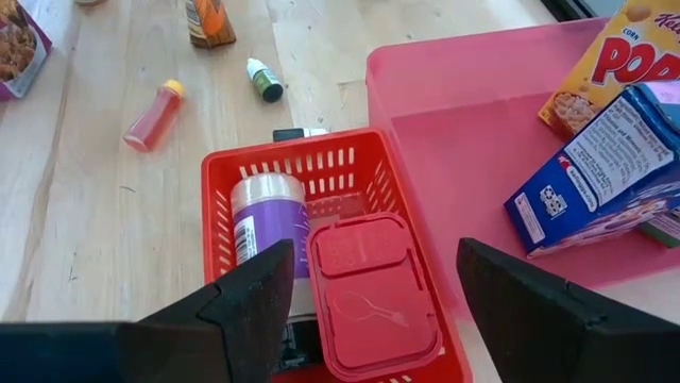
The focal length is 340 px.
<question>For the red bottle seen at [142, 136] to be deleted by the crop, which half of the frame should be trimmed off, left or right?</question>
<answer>left</answer>
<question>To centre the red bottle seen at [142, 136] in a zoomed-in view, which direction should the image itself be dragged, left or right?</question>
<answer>right</answer>
